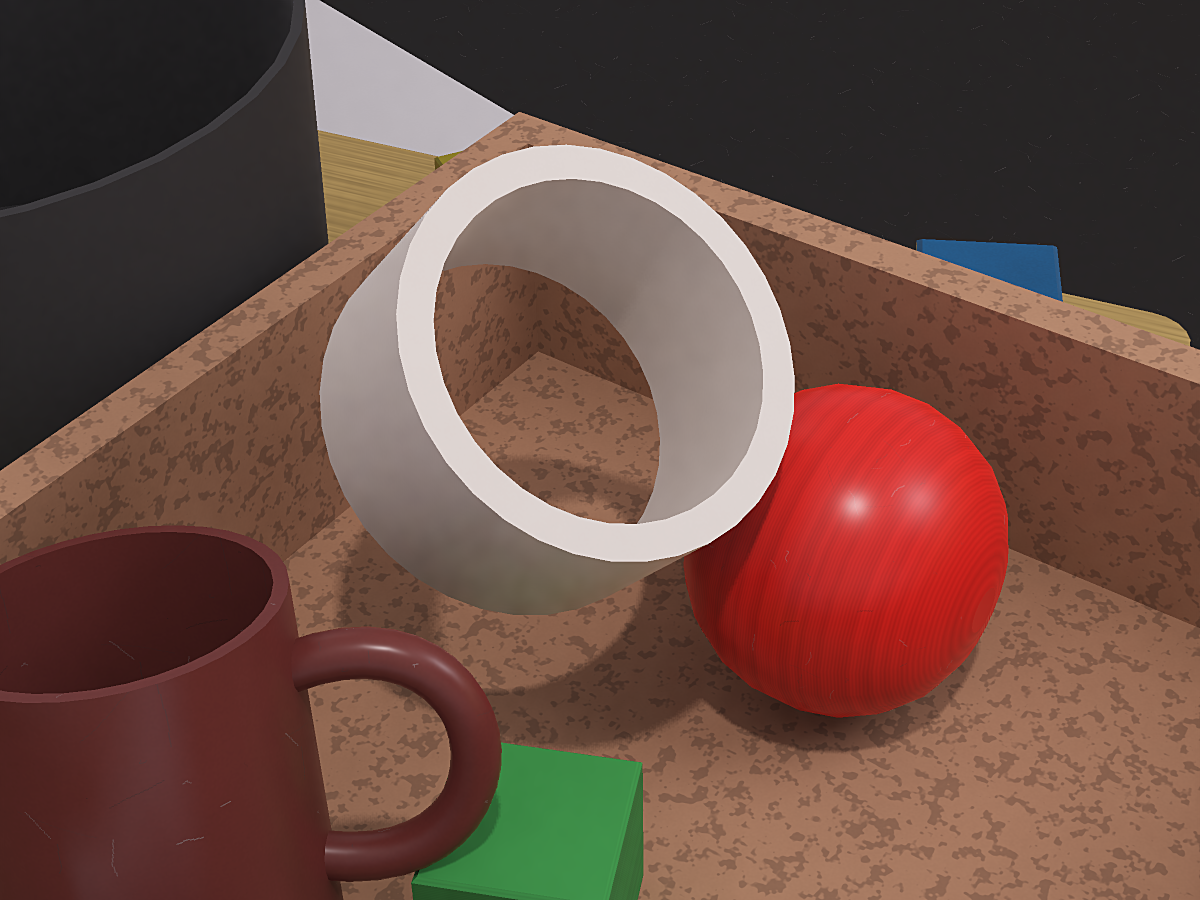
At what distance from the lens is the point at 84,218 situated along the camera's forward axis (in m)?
0.456

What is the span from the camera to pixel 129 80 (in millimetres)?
626

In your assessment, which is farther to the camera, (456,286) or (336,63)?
(336,63)

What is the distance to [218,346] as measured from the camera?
472 mm

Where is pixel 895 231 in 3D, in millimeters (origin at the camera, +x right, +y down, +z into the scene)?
(352, -260, 2327)

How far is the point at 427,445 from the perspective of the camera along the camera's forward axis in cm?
38.3

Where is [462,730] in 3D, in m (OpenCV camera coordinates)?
(-0.026, 0.054, 0.373)

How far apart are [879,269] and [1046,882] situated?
156 millimetres

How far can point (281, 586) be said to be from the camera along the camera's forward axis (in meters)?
0.370

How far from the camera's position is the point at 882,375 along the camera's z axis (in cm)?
51.1

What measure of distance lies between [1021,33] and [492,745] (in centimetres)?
248.6

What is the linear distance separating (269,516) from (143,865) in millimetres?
165

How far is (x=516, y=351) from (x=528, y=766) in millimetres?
194

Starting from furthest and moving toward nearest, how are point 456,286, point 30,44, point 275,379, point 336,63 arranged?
point 336,63
point 30,44
point 456,286
point 275,379

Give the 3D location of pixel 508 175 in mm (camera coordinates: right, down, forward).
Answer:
(-19, -57, 407)

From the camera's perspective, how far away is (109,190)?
1.497 feet

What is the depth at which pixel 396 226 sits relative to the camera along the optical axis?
512mm

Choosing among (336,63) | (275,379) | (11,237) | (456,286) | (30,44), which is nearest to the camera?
(11,237)

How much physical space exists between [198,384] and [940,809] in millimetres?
200

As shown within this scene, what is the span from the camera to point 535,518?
38.6 centimetres

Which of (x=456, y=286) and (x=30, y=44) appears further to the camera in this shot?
(x=30, y=44)

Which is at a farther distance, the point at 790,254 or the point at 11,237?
the point at 790,254

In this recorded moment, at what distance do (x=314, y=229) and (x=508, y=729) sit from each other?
0.158 meters
